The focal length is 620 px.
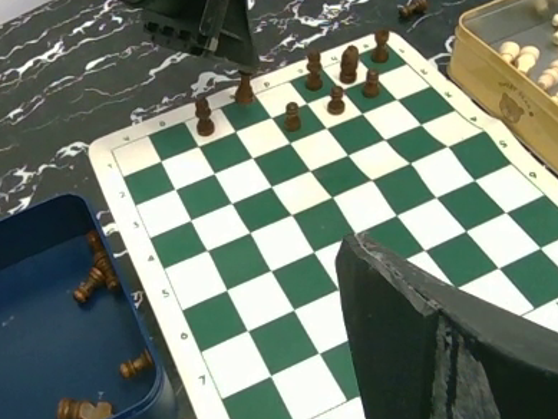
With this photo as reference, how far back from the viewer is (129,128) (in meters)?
0.58

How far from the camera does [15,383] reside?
429mm

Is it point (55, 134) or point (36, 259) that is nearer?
point (36, 259)

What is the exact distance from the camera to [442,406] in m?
0.10

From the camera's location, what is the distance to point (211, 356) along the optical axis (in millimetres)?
442

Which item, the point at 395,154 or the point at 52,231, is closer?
the point at 52,231

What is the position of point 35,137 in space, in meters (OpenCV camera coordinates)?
(-0.239, -0.071, 0.581)

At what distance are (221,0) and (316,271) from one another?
21.3cm

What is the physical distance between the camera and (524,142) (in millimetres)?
551

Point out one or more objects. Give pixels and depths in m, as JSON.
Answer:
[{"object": "board", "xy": [388, 211], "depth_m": 0.513}]

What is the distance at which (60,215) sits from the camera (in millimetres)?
474

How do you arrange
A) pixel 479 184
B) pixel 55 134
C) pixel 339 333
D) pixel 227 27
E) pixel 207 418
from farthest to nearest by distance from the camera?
pixel 55 134, pixel 479 184, pixel 227 27, pixel 339 333, pixel 207 418

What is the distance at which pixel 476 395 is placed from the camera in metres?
0.09

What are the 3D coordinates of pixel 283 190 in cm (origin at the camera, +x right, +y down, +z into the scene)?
(0.2, -1.7, 52.8)

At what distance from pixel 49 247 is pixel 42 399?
127 mm

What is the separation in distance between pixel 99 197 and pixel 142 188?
1.52 inches

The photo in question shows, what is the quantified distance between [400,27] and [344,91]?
114 mm

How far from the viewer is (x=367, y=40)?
644 mm
